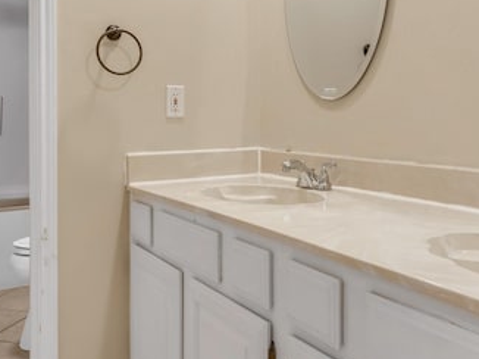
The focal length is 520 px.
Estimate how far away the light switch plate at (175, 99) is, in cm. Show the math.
Edge pixels: (175, 84), (175, 118)
Actual span ~ 12.6 cm
Apparent span = 118 - 84 = 34 px
Depth = focal length * actual span / apparent span = 520 * 12.6 / 34 = 192.7 cm
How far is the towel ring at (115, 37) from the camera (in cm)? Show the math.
Edge pixels: (118, 25), (118, 76)
Actual span ~ 17.7 cm
Apparent span = 76 - 25 = 51 px
Depth = focal length * actual span / apparent span = 520 * 17.7 / 51 = 180.5 cm
